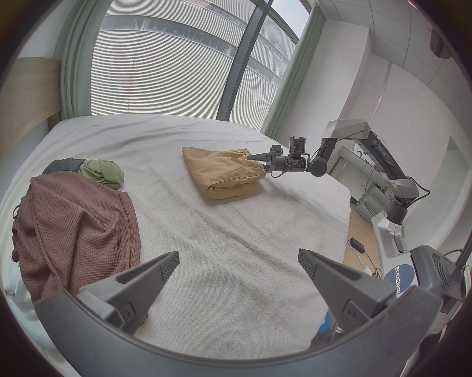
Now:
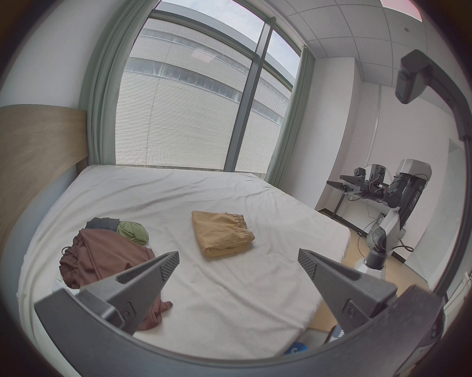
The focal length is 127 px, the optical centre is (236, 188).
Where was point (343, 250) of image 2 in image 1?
[349, 207]
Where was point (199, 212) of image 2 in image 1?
[192, 148]
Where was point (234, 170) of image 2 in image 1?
[227, 121]
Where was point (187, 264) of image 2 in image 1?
[182, 211]
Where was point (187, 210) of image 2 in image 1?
[177, 148]
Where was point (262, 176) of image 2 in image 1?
[257, 131]
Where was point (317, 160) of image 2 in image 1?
[317, 119]
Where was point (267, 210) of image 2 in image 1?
hidden
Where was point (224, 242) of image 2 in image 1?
[233, 180]
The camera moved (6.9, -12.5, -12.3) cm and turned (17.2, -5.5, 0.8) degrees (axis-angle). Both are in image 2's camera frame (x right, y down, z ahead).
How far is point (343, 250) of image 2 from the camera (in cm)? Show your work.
Same point in image 1: (349, 207)
Lens distortion: too large to triangulate
Estimated depth ~ 61.7 cm
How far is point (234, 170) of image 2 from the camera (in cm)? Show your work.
Same point in image 1: (227, 121)
Lens distortion: too large to triangulate
Estimated depth ~ 171.9 cm
